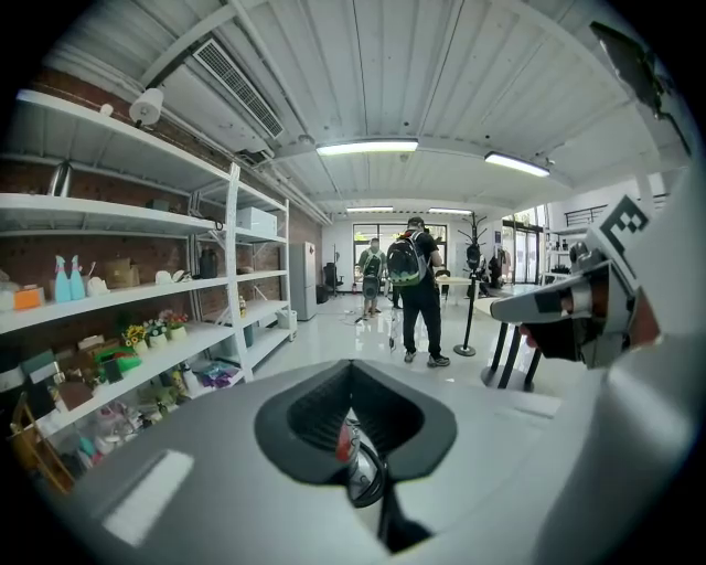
Input: How far is pixel [221, 368] from me, looking through this camera?
[A] 1.7 ft
[B] 4.8 ft
[C] 3.4 ft
[D] 2.4 ft
Output: C
Input: Depth-wise, pixel [237, 189] or pixel [333, 221]: which comes first?
[A] pixel [237, 189]
[B] pixel [333, 221]
Output: A
Input: What distance is pixel [359, 344] from the camera at?
[A] 3.5 ft
[B] 13.2 ft
[C] 6.8 ft
[D] 25.6 ft
Output: C
Input: Which one is less deep in the scene, pixel [349, 307] or pixel [460, 225]?
[A] pixel [460, 225]
[B] pixel [349, 307]
Output: B
